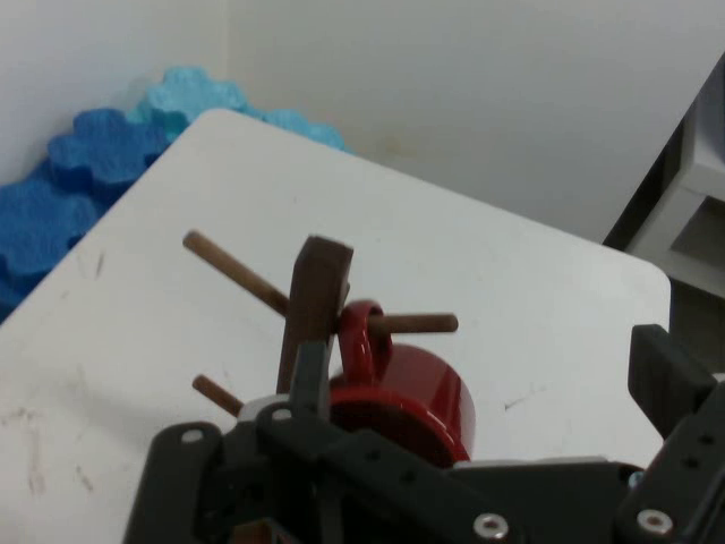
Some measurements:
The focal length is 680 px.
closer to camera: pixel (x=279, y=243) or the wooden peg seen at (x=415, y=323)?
The wooden peg seen at (x=415, y=323) is closest.
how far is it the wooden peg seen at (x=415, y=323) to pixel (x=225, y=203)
Approximately 48.2 centimeters.
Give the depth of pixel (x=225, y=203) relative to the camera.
About 75.1 centimeters.
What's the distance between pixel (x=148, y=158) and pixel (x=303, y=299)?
Just about 56.2 centimeters.
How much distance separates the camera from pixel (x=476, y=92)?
Looks like 116.4 centimeters.
